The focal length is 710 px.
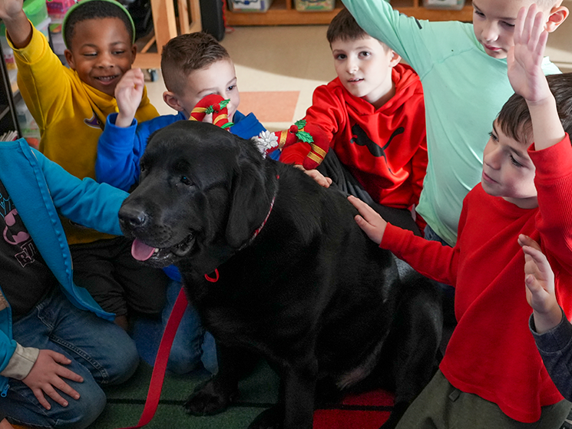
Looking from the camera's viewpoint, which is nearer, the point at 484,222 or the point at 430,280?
the point at 484,222

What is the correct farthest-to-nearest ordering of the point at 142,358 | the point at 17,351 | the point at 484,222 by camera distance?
the point at 142,358 > the point at 17,351 > the point at 484,222

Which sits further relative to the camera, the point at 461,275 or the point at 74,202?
the point at 74,202

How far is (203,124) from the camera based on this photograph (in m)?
1.38

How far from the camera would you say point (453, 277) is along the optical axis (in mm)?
1621

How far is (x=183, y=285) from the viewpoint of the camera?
1621mm

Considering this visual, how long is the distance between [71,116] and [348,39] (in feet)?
2.76

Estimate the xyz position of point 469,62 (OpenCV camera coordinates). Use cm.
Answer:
(47, -39, 178)

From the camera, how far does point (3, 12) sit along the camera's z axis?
1900 millimetres

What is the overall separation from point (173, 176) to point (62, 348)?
82 cm

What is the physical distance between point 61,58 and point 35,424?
204 cm

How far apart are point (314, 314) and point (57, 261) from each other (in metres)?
0.72

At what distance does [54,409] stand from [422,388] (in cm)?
91

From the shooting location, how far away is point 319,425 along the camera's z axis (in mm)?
1794

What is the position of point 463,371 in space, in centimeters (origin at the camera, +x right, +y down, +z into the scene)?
(37, 33, 150)

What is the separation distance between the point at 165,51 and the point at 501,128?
45.1 inches

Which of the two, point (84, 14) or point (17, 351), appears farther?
point (84, 14)

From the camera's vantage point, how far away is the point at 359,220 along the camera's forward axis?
1.66 meters

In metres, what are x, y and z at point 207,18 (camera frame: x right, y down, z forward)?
(-0.47, -1.18, 4.22)

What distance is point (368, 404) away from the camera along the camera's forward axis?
185cm

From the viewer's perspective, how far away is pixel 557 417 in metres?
1.46

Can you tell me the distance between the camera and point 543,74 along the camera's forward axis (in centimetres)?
112

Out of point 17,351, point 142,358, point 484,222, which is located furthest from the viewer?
point 142,358
